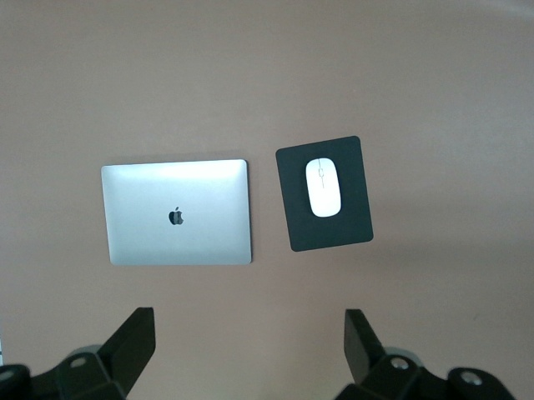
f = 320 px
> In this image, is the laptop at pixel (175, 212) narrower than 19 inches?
yes
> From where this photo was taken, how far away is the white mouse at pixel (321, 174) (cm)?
Maybe 60.9 centimetres.
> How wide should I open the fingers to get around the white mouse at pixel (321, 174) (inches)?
2.2 inches or so.
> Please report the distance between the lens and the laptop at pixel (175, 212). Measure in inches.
Somewhere near 26.0 inches.
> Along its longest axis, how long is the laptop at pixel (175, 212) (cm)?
It's about 30.7 centimetres long.
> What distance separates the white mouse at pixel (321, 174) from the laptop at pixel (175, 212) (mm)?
Roughly 303 millimetres in a straight line.
